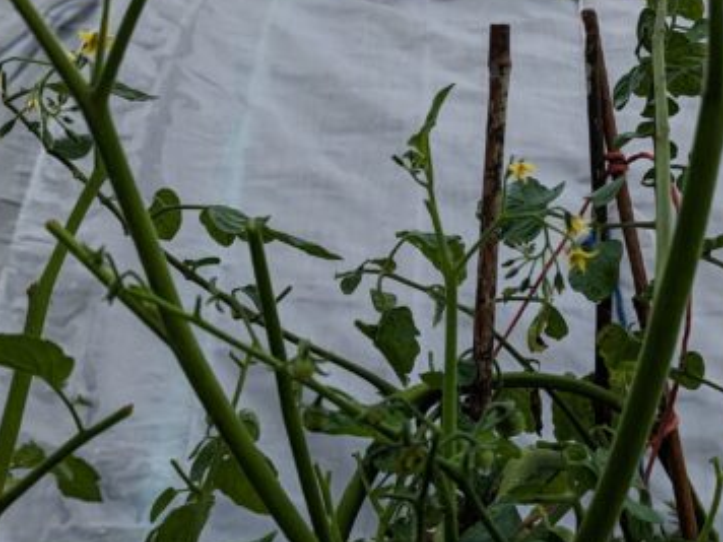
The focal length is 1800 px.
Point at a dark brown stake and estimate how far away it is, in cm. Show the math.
Location: (638, 273)
Edge pixels: (585, 9), (691, 536)
Span in the image = sqrt((691 - 585)**2 + (536 - 9)**2) = 538 px
Physical span ~ 37.5 cm
Depth = focal length * physical span / span in the image = 1800 * 37.5 / 538 = 125.5 cm
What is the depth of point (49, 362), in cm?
95.4
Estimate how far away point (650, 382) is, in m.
0.851
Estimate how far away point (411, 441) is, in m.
0.926
